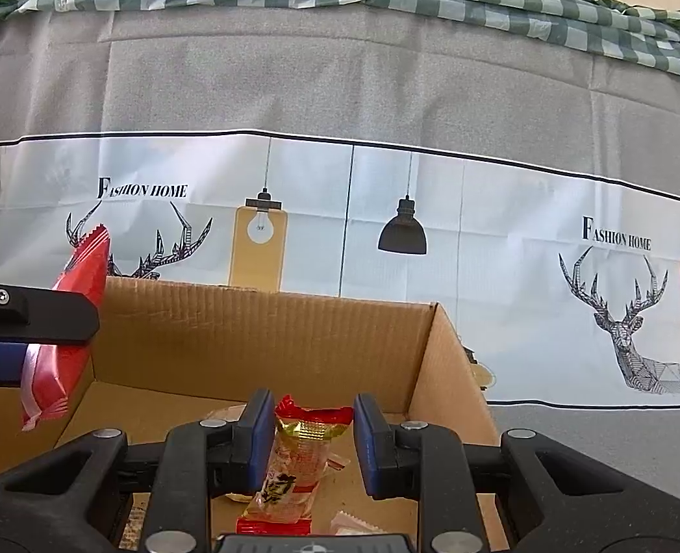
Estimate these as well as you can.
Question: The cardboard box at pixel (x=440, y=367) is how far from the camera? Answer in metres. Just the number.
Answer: 0.325

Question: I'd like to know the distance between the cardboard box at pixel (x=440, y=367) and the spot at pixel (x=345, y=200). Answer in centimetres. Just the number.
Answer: 29.0

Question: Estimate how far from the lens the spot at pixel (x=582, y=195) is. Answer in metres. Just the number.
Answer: 0.569

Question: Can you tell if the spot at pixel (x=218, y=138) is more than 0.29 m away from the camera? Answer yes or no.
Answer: yes

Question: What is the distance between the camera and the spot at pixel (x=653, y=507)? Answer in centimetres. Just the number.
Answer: 5.7

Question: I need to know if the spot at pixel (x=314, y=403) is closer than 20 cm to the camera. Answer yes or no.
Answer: no

